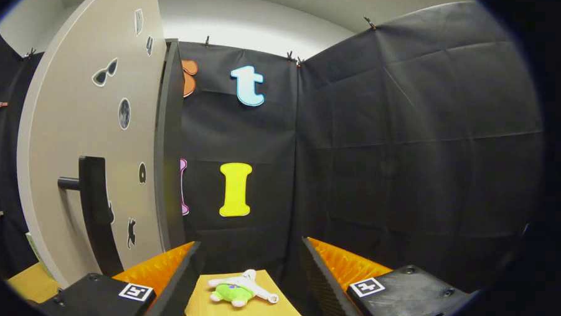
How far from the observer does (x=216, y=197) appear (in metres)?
0.957

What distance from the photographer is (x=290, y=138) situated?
1.184 m

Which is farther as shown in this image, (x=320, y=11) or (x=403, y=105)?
(x=320, y=11)

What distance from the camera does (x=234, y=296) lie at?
0.522 meters

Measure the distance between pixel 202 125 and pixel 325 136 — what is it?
2.082 ft

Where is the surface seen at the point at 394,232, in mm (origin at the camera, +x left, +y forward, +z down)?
(-463, 649, 331)

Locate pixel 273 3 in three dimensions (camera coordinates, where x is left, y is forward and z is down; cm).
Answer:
(-2.0, 131.1, -159.8)

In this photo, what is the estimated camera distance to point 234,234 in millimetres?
1003

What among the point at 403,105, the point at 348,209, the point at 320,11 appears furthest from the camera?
the point at 320,11

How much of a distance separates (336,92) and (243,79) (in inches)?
20.58

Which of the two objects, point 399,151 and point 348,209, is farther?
point 348,209

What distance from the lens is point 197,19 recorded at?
3.139 ft

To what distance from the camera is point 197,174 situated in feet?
2.978

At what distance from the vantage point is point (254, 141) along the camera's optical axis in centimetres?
106.9

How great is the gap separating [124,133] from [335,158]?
0.892m

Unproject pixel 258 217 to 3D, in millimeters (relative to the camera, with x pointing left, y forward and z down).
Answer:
(114, 1074, 384)

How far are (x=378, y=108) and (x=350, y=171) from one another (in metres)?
0.341

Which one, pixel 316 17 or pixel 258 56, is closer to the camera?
pixel 258 56

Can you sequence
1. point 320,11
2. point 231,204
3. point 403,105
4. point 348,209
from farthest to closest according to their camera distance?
point 320,11, point 231,204, point 348,209, point 403,105

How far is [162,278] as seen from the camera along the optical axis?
77 mm

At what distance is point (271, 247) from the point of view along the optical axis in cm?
111.7

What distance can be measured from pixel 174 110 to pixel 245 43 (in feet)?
3.108

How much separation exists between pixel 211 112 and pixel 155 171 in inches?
25.93
